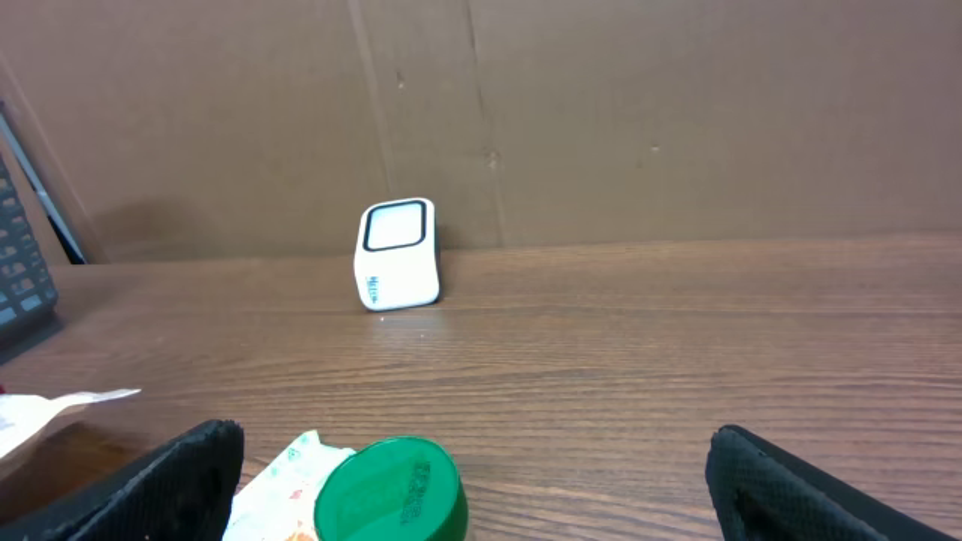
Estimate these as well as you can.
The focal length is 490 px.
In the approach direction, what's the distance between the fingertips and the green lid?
roughly 81 mm

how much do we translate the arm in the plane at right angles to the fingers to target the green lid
37 mm left, 108 mm down

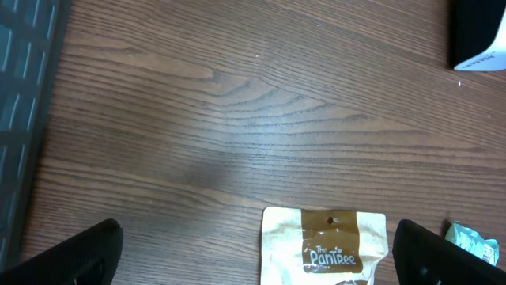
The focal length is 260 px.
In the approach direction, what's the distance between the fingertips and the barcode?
roughly 163 mm

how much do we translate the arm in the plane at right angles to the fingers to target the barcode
303 mm right, 195 mm down

